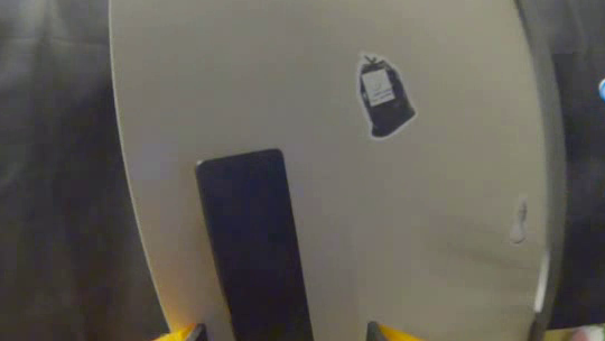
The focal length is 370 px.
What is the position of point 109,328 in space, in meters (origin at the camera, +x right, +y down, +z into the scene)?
(-0.518, 0.479, 0.800)

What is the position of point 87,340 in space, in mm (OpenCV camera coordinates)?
(-552, 495, 730)

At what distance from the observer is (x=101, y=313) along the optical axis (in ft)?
2.584

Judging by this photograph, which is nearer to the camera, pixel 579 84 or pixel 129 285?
pixel 579 84

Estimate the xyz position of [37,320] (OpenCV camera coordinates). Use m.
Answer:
(-0.606, 0.385, 0.610)

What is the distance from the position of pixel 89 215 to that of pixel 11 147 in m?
0.282

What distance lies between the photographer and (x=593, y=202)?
561 mm

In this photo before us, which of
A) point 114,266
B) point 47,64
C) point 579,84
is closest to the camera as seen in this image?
point 579,84

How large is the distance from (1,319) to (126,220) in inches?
18.30

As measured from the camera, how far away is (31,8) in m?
0.612

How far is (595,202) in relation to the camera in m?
0.559

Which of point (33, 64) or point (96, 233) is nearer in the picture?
point (33, 64)

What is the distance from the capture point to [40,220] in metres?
0.667

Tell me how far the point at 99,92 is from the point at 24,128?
0.807 feet

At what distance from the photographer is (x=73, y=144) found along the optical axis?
76.3 centimetres

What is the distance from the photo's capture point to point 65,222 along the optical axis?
0.728m

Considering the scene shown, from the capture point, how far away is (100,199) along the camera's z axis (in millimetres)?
830

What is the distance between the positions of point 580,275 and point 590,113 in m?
0.390

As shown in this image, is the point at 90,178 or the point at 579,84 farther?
the point at 90,178

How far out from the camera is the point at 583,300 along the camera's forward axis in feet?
1.947

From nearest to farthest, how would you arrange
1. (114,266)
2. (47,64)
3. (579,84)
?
(579,84)
(47,64)
(114,266)

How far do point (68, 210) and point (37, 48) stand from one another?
1.482 ft

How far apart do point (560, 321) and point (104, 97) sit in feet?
4.271
